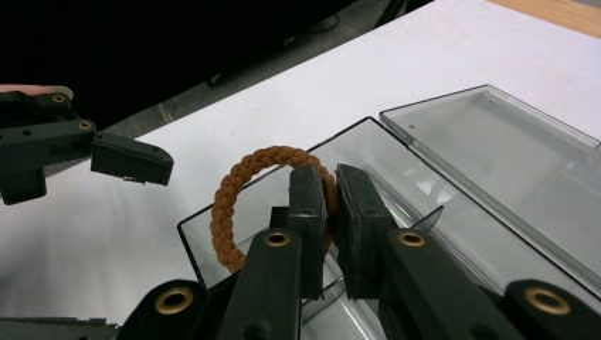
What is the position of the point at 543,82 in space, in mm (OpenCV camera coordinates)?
(191, -69, 238)

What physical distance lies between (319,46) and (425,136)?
130.0 cm

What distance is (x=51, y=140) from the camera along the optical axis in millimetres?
145

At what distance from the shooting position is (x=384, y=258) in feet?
0.223

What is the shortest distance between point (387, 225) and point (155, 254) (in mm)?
168

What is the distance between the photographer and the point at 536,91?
9.21 inches

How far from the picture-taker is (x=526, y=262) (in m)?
0.129

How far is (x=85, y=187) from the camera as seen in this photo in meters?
0.236

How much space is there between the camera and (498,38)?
281mm

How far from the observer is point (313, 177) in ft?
0.310

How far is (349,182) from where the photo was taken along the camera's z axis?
0.093 metres

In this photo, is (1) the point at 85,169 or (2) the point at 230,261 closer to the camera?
(2) the point at 230,261

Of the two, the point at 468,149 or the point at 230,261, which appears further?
the point at 468,149

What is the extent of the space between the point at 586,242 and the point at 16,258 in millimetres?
340

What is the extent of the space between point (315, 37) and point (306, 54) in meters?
0.139

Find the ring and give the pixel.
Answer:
(241, 191)

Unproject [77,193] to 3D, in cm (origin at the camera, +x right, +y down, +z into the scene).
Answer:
(-17.0, 1.7, 23.3)

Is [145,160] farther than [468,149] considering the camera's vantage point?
No
